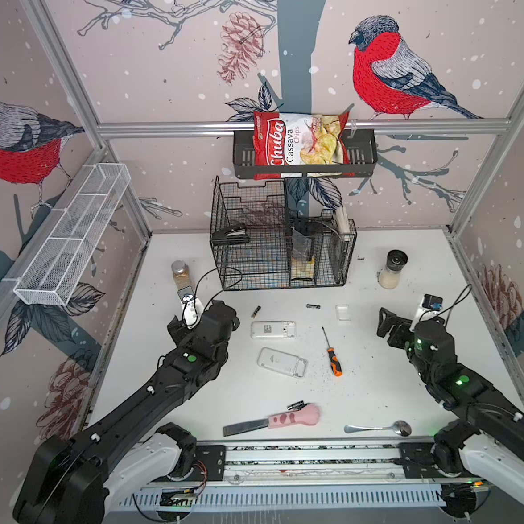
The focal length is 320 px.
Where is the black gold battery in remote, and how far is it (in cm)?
(298, 406), 82.4 cm
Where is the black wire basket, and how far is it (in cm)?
(252, 240), 89.0 cm
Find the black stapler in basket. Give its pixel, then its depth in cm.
(231, 235), 90.2 cm
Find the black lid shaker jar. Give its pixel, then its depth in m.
(396, 260), 0.992 m
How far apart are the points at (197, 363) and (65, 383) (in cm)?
48.2
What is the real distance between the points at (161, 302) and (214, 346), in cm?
49.6
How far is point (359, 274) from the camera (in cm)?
109.6
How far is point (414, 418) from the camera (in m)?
0.812
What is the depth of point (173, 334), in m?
0.738
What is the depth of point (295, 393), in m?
0.855
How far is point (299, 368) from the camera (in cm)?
88.9
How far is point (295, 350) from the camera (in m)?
0.927
